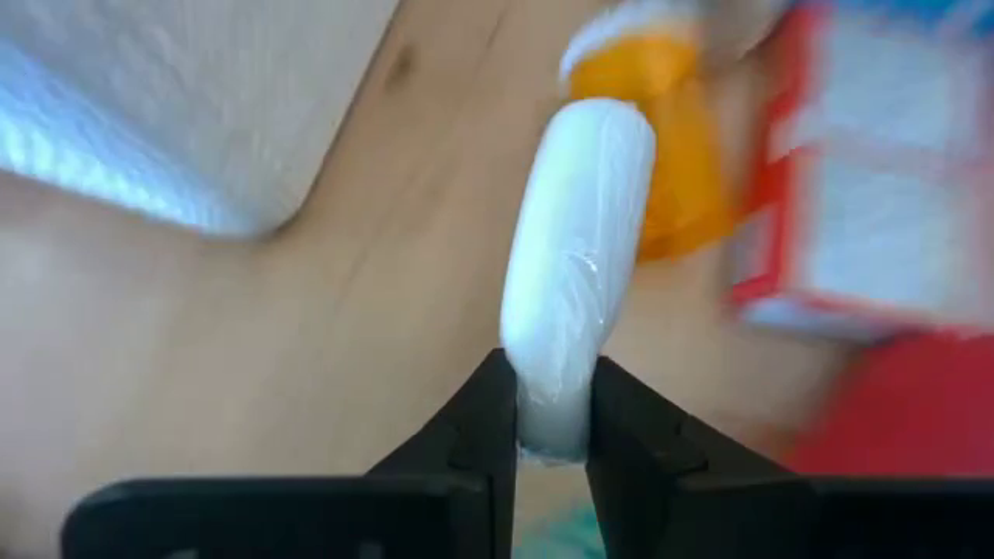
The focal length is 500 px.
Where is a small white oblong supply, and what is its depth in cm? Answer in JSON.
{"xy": [581, 216], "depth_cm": 9.7}
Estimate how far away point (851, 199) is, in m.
0.165
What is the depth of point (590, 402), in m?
0.088
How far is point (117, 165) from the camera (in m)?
0.109
